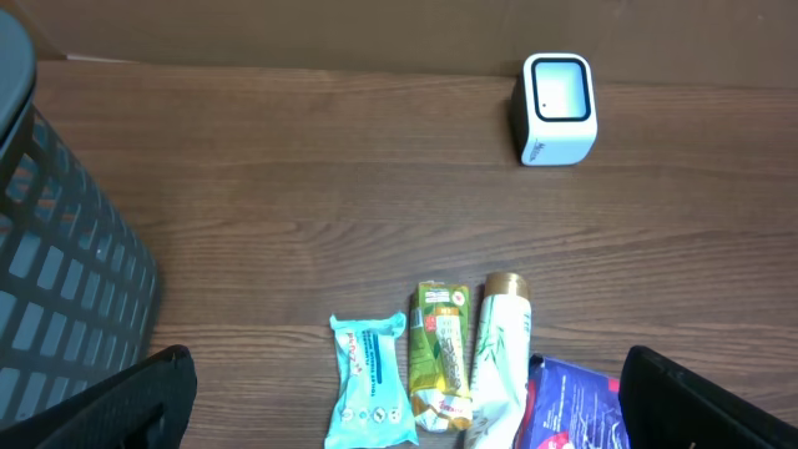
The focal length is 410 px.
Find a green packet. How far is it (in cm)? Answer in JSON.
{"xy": [442, 299], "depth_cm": 39.9}
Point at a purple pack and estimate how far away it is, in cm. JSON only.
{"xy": [571, 419], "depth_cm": 35.1}
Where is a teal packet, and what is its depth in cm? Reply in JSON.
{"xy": [372, 423], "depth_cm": 36.6}
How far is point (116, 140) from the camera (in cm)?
51.0
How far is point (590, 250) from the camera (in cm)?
48.8
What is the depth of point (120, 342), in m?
0.328
